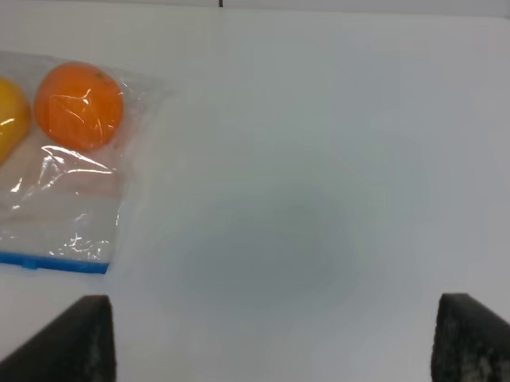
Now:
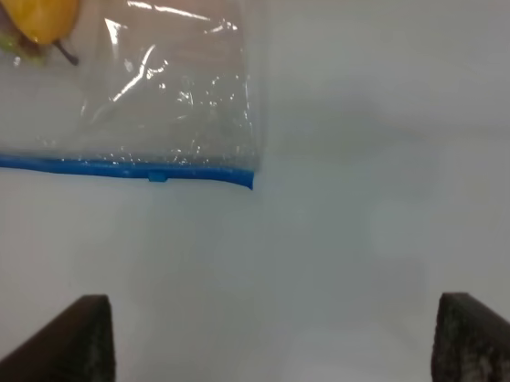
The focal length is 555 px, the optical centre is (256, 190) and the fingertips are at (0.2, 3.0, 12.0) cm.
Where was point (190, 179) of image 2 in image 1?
[55, 267]
